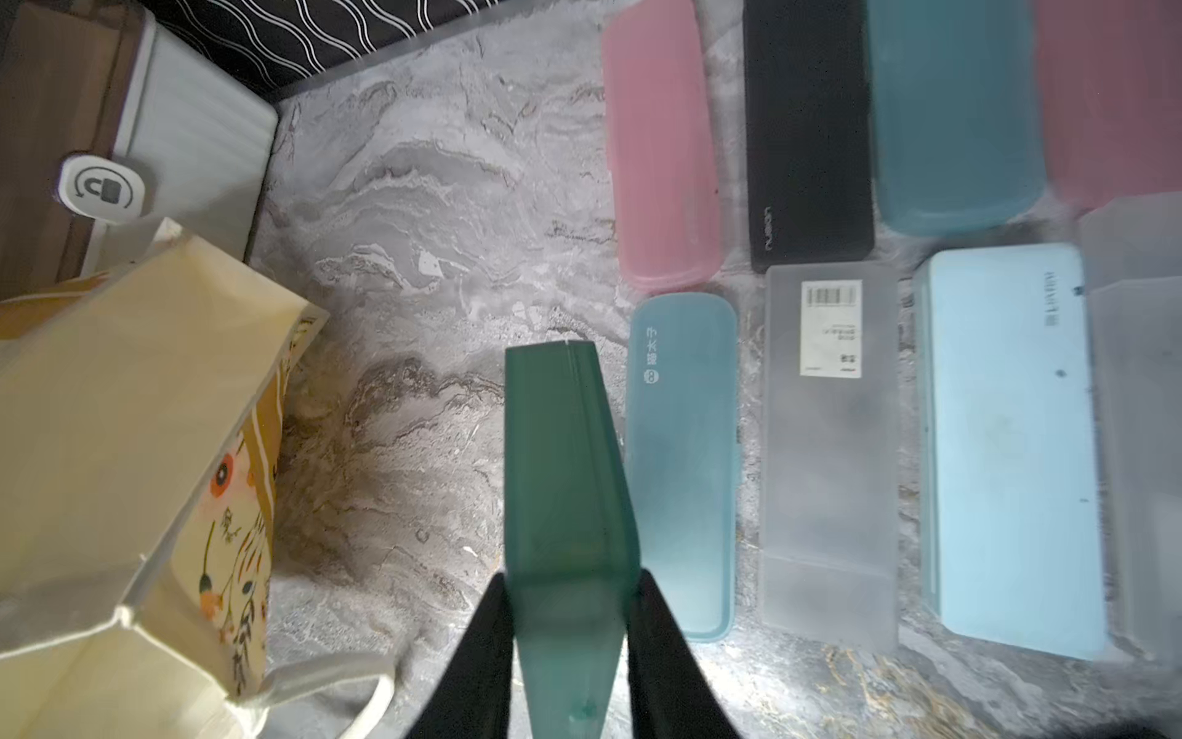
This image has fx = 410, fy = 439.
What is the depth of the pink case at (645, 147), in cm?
31.1
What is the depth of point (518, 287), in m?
0.360
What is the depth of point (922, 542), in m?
0.238
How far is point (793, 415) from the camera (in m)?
0.256
